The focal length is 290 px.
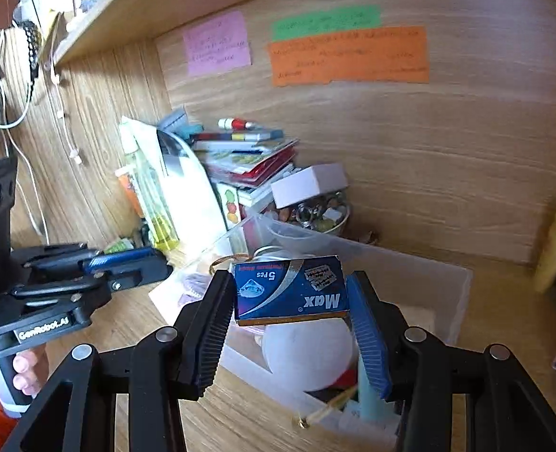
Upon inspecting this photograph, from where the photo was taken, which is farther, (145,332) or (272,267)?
(145,332)

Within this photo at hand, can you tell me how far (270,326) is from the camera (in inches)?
8.22

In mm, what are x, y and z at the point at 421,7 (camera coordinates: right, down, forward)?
(143, -217, 208)

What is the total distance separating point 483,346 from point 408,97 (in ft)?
0.90

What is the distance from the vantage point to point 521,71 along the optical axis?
182 mm

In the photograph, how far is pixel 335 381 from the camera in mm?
189

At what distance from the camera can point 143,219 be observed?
0.52 meters

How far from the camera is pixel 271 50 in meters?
0.34

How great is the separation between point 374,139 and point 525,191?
0.643 feet

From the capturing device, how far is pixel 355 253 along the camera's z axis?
0.29 m

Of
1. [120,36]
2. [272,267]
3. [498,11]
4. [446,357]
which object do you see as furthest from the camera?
[120,36]

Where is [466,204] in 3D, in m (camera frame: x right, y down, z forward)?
(0.224, -0.022, 0.299)

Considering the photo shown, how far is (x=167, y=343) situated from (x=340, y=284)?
0.245 ft

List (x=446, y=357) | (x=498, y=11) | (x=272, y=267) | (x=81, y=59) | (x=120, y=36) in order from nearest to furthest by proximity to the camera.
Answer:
(x=446, y=357) → (x=272, y=267) → (x=498, y=11) → (x=120, y=36) → (x=81, y=59)

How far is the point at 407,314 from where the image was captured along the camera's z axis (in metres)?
0.21

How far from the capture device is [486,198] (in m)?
0.28

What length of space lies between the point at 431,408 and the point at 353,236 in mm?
353

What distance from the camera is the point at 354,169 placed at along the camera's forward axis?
1.216 feet

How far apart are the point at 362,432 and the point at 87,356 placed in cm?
18.7

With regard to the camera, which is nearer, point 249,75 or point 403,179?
point 403,179

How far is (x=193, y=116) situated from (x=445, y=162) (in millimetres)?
428

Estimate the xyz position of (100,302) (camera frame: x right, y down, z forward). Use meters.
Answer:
(-0.106, 0.047, 0.149)

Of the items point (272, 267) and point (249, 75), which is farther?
point (249, 75)
